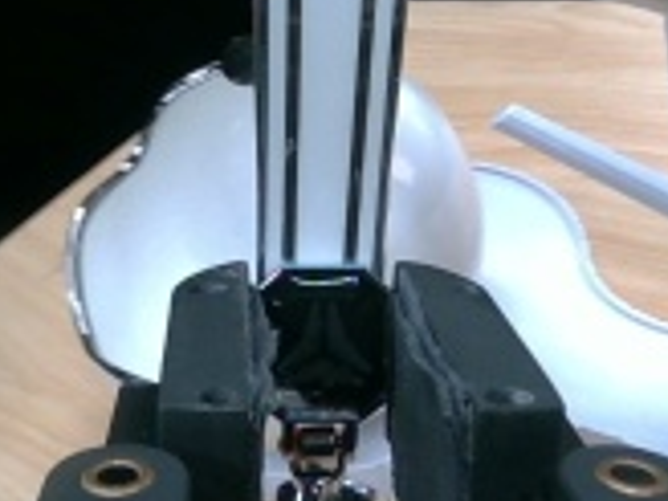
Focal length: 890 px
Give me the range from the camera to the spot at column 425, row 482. 8.4 centimeters
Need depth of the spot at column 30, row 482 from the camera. 33.6 centimeters
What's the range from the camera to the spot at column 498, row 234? 33.7 centimeters
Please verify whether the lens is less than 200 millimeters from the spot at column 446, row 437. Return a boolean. true
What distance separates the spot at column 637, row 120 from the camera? 38.4 centimeters
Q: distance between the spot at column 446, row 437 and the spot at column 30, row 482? 29.8 centimeters
